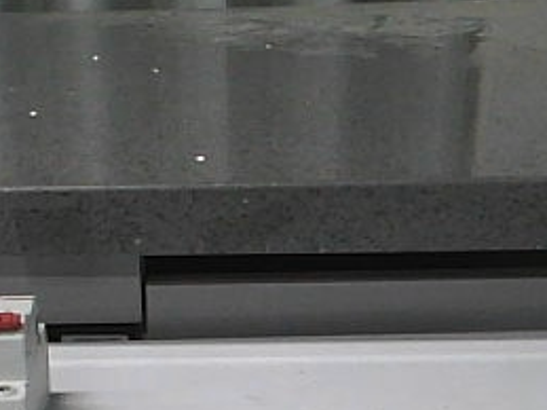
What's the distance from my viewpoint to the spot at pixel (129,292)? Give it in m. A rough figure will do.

0.58 m

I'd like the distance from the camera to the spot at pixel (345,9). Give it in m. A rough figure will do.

1.06 m

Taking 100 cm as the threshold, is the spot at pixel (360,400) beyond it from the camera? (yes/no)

no

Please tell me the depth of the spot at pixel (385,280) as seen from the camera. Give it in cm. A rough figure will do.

60 cm

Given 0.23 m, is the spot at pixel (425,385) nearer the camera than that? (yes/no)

no

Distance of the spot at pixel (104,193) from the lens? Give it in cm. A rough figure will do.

54 cm

